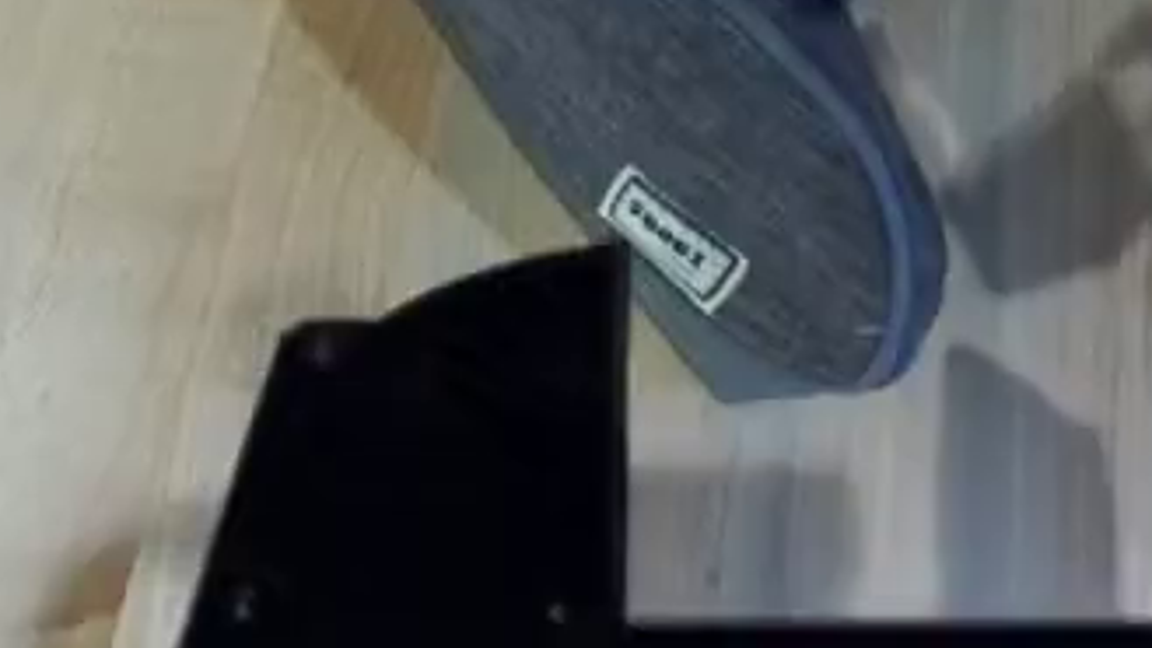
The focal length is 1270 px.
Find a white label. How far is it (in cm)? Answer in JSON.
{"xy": [670, 243], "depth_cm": 29.9}
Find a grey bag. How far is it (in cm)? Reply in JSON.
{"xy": [663, 61], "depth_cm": 27.3}
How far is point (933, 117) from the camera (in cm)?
36.1
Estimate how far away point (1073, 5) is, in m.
0.376
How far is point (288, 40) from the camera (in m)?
0.350
